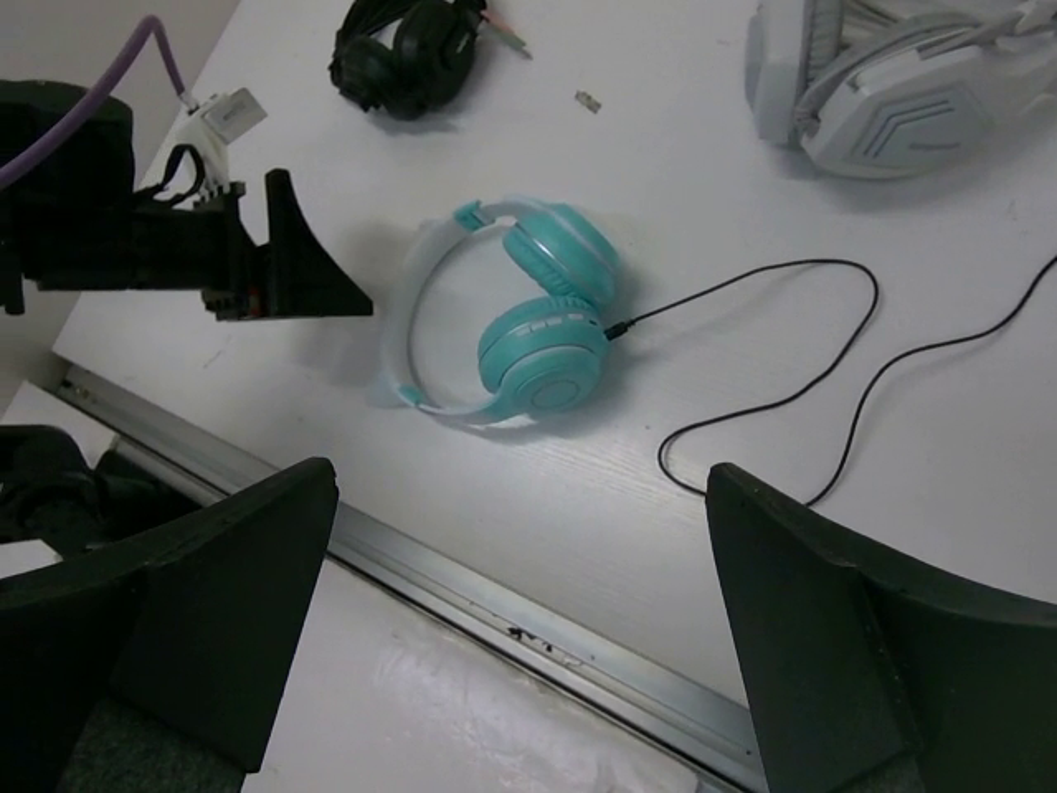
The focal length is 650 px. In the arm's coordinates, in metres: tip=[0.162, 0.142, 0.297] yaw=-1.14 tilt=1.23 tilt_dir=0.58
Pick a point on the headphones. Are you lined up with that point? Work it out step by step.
Headphones: at (540, 354)
Going straight down, the gripper lands at: (722, 564)
Error right in the picture ≈ -0.090 m
Error up in the picture ≈ 0.125 m
Picture right, in the arm's axes = (cos(yaw), sin(yaw)) = (cos(-1.14), sin(-1.14)) = (0.418, -0.909)
Picture up, in the arm's axes = (-sin(yaw), cos(yaw)) = (0.909, 0.418)
Move = error right × picture right + error up × picture up = -0.090 × (0.418, -0.909) + 0.125 × (0.909, 0.418) = (0.076, 0.134) m
Target = tip + move = (0.162, 0.142) + (0.076, 0.134) = (0.238, 0.276) m
Length of the move = √(0.076² + 0.134²) = 0.154 m
Lined up (within 0.02 m)? 0.154 ≥ 0.02, so no
